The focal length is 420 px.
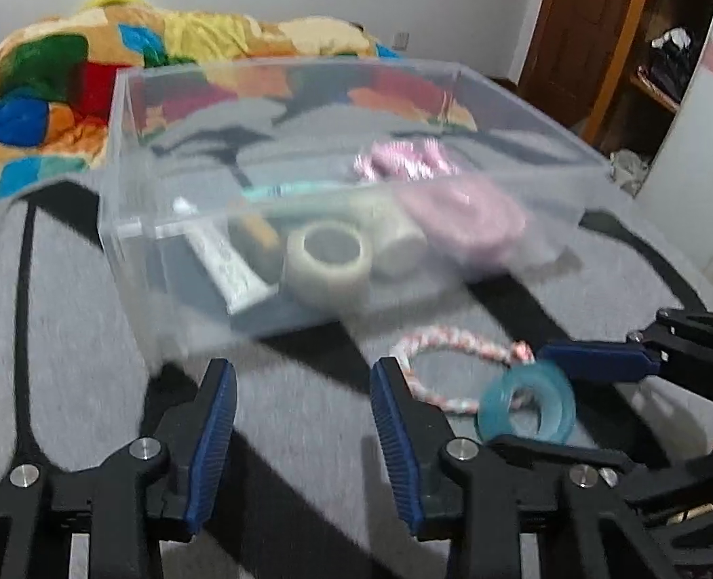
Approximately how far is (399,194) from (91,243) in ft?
0.55

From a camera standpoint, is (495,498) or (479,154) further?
(479,154)

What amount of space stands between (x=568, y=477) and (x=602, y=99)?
4.987 ft

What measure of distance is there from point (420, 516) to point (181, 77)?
9.71 inches

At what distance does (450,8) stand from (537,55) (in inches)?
24.47

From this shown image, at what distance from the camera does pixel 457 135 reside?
321 millimetres

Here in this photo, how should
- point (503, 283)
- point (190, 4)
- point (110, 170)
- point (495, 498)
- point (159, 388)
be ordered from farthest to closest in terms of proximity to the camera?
point (190, 4) > point (503, 283) > point (159, 388) > point (110, 170) > point (495, 498)

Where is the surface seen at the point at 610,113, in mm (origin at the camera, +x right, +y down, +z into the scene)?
(927, -599, 1190)

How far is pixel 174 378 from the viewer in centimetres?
15.4

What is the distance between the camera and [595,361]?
0.16m

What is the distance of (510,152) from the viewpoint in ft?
0.90

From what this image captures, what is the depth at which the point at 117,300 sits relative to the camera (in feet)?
0.57

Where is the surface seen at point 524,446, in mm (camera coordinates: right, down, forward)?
(58, 53, 126)

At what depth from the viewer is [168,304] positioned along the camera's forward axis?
13.4 centimetres

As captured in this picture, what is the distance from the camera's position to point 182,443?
0.260ft

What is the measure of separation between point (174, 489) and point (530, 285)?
0.703 feet

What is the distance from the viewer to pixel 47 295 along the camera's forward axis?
16.5 centimetres

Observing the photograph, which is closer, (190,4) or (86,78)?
(86,78)

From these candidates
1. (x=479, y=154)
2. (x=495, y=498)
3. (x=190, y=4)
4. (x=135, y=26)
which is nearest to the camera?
(x=495, y=498)

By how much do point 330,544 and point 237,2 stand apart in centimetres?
177.2

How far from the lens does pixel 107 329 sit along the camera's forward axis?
0.16 meters

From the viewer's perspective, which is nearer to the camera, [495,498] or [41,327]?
[495,498]

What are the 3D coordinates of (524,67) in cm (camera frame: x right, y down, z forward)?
(105.5, -130.1, 210.8)
